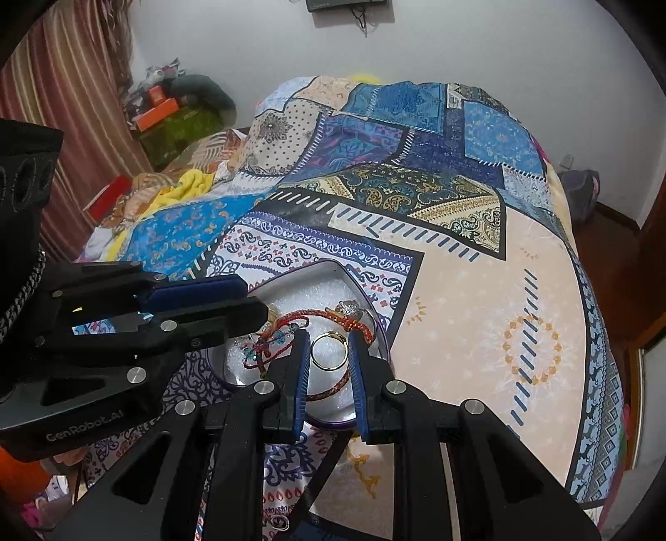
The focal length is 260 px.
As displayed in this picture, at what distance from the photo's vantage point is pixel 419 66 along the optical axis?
0.893 m

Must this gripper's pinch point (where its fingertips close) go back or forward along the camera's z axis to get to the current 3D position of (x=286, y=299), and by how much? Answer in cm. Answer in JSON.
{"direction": "forward", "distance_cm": 2.7}

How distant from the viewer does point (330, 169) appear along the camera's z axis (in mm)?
361

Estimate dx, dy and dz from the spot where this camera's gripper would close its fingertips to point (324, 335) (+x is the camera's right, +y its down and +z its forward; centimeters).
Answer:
(-0.1, -0.4, 0.9)

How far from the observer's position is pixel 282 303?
0.510 feet

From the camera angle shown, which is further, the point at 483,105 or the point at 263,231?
the point at 483,105

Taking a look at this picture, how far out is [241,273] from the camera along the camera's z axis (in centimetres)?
20.7

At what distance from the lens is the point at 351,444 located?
118 mm

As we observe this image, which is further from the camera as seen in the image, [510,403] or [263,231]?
[263,231]

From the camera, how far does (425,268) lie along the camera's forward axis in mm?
185

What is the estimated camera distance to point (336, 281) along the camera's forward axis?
0.158m

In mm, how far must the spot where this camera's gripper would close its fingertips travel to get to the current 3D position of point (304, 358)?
35

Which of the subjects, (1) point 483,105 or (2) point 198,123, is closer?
(1) point 483,105

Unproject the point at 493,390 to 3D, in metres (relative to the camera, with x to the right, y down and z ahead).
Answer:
(0.107, 0.072, 0.124)

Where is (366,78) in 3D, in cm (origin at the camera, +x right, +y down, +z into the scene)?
(22.4, -103.7, 104.7)

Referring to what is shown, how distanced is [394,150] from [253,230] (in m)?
0.366

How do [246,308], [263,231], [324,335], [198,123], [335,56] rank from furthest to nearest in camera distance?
[198,123] → [335,56] → [263,231] → [324,335] → [246,308]

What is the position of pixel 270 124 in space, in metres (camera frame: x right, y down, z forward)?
(-0.125, -0.352, 0.517)

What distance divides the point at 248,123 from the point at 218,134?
702mm

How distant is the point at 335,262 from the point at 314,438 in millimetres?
107

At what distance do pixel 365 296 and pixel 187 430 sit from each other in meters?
0.114

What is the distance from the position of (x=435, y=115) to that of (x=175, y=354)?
663 mm

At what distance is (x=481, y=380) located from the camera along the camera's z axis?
13.1 cm

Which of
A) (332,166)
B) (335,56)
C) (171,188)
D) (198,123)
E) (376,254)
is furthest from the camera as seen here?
(198,123)

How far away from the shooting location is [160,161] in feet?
4.569

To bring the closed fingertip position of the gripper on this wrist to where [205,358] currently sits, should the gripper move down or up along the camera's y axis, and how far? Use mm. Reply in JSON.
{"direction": "down", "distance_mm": 21}

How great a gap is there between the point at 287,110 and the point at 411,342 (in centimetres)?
60.3
